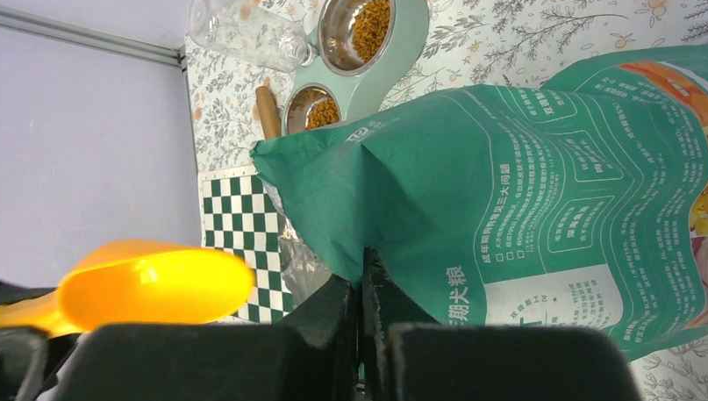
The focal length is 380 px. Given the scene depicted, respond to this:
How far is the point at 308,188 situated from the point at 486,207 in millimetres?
73

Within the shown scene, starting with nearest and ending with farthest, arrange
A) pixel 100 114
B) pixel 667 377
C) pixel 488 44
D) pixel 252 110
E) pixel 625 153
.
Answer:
pixel 625 153
pixel 667 377
pixel 488 44
pixel 252 110
pixel 100 114

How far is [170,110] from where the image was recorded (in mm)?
949

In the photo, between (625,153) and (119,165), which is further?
(119,165)

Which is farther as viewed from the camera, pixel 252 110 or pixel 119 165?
pixel 119 165

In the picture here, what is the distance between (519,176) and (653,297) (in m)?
0.090

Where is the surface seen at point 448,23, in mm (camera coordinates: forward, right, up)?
(481, 120, 225)

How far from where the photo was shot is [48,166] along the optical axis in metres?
0.744

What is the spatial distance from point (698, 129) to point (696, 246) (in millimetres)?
62

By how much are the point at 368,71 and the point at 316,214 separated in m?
0.413

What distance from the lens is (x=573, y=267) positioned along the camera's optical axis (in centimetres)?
16.2

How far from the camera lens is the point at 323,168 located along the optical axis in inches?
5.34

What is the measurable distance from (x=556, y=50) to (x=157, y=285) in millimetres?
435

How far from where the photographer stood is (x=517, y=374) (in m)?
0.030

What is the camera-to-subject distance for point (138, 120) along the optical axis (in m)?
0.887

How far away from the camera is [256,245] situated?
29.65 inches

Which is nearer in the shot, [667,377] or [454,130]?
[454,130]

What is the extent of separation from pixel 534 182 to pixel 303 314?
0.392ft

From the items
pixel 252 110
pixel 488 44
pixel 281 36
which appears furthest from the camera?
pixel 252 110

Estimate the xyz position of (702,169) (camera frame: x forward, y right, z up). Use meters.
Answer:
(0.183, 0.174, 0.015)

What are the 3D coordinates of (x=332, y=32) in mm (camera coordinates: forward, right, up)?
(552, -30, 242)

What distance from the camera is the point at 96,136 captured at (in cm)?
81.7

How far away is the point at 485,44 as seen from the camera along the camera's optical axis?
45.2 cm
